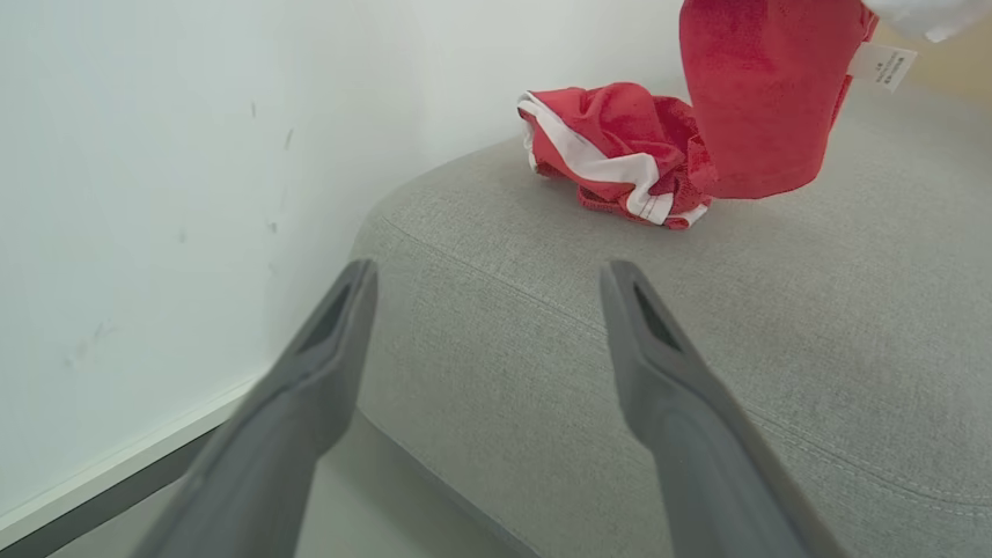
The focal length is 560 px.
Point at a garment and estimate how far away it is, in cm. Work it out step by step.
Pixel: (609, 137)
Endpoints: (611, 85), (615, 212)
Size in pixels = sqrt((615 - 611)**2 + (212 - 85)**2) = 127 px
Real size ~ 10.8 cm
Distance from the camera = focal length * real size / size in pixels = 560 * 10.8 / 127 = 47.6 cm
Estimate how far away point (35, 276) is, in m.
0.44
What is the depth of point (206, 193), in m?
0.53
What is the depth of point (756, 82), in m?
0.34
